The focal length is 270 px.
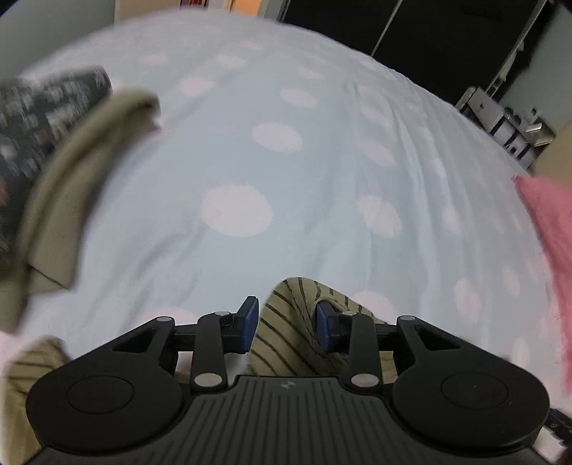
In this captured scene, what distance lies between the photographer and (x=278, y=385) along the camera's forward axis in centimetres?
6.2

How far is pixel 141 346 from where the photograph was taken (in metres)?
0.08

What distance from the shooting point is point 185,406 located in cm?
5.3

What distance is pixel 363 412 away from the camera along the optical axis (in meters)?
0.05

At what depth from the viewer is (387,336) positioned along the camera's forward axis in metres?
0.09

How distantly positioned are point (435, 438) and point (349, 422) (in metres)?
0.02

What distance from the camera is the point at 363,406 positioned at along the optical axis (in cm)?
5.3

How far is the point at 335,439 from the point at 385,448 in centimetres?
1.1

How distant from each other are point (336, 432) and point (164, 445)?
0.04 m

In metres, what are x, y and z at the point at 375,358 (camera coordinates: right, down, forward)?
(0.026, 0.034, 0.071)

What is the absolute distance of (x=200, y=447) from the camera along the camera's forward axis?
4.1 cm

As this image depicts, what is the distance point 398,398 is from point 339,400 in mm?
15

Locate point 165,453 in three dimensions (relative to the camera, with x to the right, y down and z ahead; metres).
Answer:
(-0.026, 0.043, 0.037)

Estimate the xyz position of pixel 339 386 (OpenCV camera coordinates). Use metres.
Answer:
(0.013, 0.037, 0.062)

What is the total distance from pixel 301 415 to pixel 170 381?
0.117 ft

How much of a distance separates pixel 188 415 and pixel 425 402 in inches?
2.25

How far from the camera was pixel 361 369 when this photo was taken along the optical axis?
0.07m

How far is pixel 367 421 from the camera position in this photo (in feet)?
0.16
